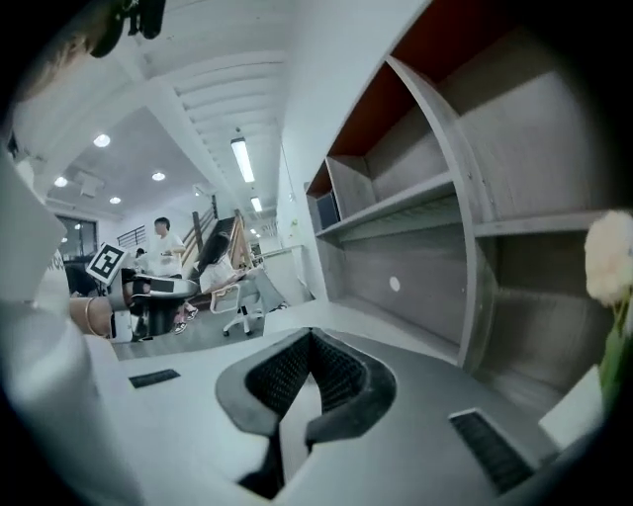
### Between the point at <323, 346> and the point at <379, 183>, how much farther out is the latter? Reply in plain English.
Looks like 31.7 cm.

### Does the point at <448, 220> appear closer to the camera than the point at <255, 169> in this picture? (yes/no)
yes

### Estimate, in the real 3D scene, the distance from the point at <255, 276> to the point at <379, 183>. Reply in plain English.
Estimated: 130.5 cm.

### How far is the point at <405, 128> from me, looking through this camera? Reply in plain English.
Roughly 25.3 cm.

